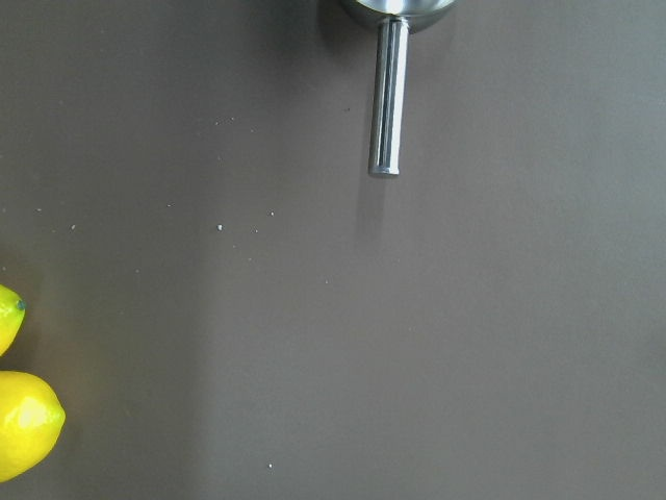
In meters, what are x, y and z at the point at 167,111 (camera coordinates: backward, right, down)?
(-0.327, -0.114, -0.093)

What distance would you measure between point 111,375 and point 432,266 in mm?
239

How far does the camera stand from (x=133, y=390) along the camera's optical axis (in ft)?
1.106

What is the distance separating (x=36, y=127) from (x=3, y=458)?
0.207 meters

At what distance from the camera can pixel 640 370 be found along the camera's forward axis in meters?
0.368

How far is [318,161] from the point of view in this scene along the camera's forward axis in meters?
0.338

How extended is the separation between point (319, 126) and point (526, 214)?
0.534 ft

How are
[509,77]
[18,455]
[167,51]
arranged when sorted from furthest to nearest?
1. [509,77]
2. [167,51]
3. [18,455]

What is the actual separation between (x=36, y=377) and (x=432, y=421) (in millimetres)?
272

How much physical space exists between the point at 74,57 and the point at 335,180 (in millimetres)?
192

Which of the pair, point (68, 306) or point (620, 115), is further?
point (620, 115)

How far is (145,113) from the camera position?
32.5cm

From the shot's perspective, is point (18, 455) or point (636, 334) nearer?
point (18, 455)

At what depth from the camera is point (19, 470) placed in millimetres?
284

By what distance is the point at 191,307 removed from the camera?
0.337 m

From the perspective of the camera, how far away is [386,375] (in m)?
0.352

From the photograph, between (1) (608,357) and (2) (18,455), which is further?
(1) (608,357)

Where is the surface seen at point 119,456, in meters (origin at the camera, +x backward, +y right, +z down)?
(-0.339, -0.152, 0.147)

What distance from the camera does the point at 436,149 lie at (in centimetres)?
34.4

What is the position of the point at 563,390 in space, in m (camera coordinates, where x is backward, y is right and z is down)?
(-0.364, 0.174, 0.107)

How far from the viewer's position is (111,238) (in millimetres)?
329

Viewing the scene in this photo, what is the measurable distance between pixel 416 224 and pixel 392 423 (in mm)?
147

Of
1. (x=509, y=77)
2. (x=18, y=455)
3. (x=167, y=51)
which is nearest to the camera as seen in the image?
(x=18, y=455)
